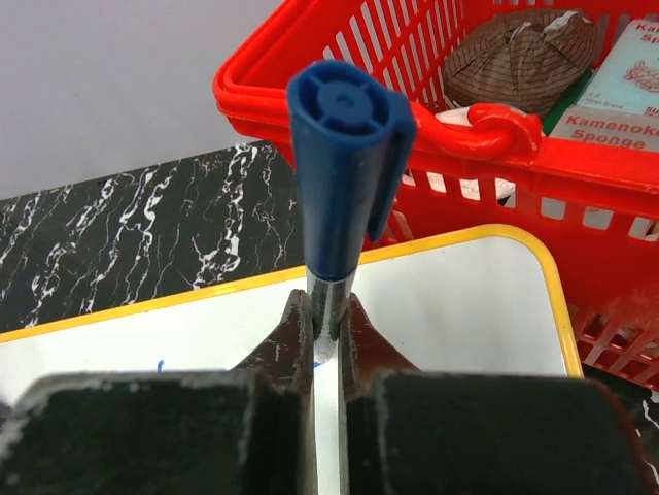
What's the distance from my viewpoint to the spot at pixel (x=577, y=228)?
The distance between the lens and the spot at pixel (x=577, y=228) is 16.1cm.

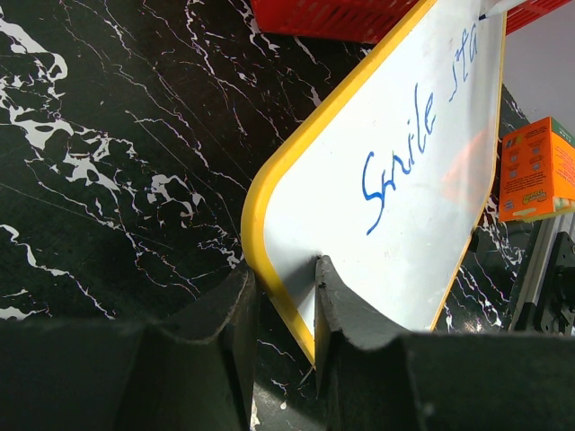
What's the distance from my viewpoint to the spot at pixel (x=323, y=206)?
The distance between the lens and the spot at pixel (x=323, y=206) is 14.1cm.

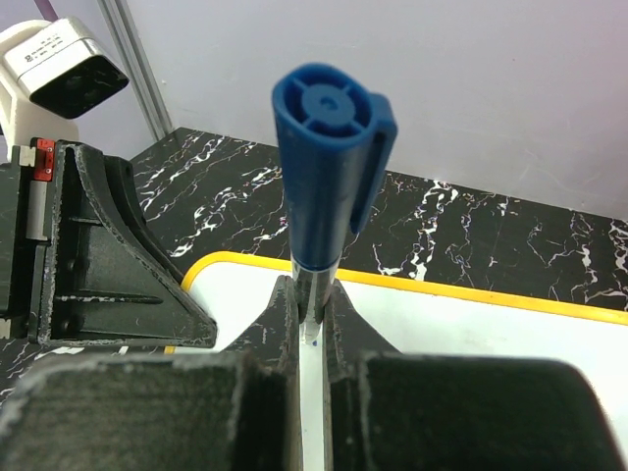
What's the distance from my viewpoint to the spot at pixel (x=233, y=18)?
The distance between the lens and the spot at pixel (x=233, y=18) is 53.4cm.

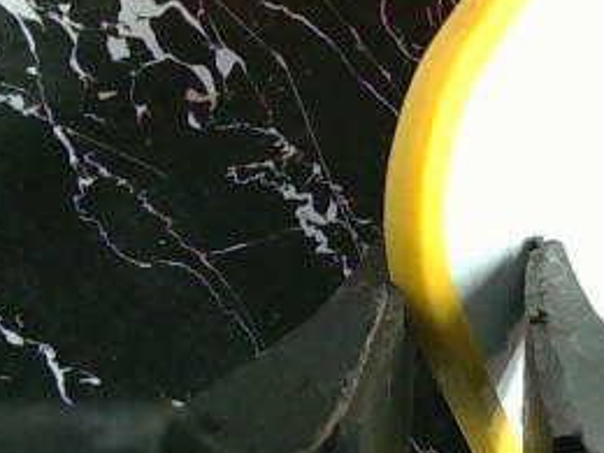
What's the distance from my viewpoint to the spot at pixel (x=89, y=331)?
The distance between the lens and the spot at pixel (x=89, y=331) is 26.1cm.

